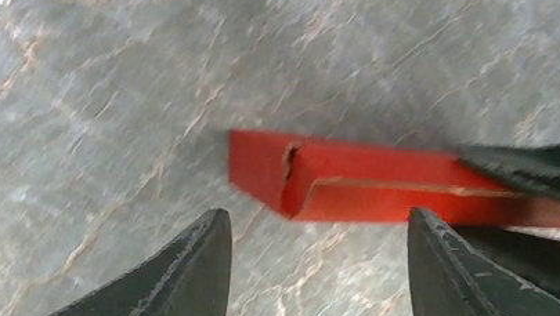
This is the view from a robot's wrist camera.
Distance between pixel (328, 11) and the paper box near (351, 189) please
Round it. 12 cm
How far away from the viewer does pixel (275, 18) sit? Round it. 27 cm
Quick check: how far is pixel (397, 231) from pixel (264, 180)? Round it. 11 cm
For pixel (328, 11) and the paper box near (351, 189), whose distance to the camera is larger? pixel (328, 11)
Q: distance between pixel (275, 18) and pixel (219, 191)? Round it. 8 cm
Length of the straight line joining pixel (548, 156) and pixel (436, 242)? Round it. 11 cm
